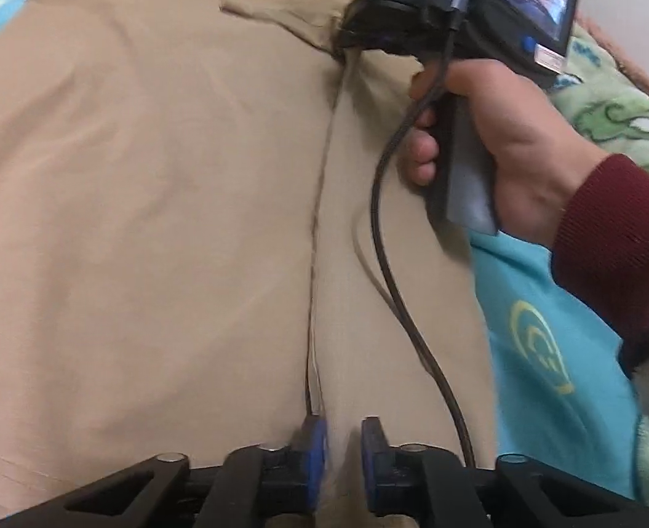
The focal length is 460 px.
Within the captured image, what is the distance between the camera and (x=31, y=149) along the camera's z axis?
0.622 feet

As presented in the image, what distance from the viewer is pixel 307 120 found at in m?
0.28

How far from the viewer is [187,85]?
258 mm

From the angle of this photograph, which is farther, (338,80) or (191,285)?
(338,80)

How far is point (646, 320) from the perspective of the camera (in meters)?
0.17

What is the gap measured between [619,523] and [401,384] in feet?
0.45

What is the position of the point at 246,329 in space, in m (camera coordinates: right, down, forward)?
(-0.033, 0.027, 0.189)

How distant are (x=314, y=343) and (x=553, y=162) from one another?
151 millimetres

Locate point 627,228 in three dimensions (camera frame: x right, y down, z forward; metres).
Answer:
(0.144, -0.021, 0.184)

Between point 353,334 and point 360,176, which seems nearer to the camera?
point 353,334

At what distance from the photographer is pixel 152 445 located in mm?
148

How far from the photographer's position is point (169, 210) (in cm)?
20.8

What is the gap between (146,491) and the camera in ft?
0.24

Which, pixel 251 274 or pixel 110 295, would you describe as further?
pixel 251 274

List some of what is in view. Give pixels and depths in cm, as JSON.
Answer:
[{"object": "tan t-shirt", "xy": [125, 184], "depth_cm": 20.3}]

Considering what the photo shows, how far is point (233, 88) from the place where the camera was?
0.27 metres

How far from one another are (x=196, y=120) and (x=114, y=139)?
0.05 meters

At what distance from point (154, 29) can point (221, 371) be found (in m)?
0.25
